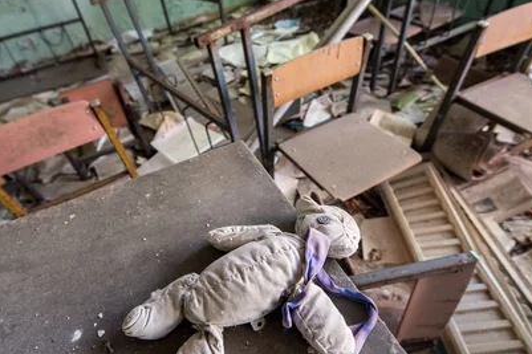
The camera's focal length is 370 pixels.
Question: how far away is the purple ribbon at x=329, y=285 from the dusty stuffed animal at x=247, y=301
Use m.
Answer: It's about 0.114 m.

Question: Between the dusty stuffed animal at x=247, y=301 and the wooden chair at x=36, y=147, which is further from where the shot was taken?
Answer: The wooden chair is deeper.

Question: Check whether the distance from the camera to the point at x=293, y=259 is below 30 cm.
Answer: no

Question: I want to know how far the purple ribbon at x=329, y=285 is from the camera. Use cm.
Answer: Around 48.0 cm.

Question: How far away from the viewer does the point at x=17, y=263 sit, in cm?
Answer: Depth: 57.5 cm.

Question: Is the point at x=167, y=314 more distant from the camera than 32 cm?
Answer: yes

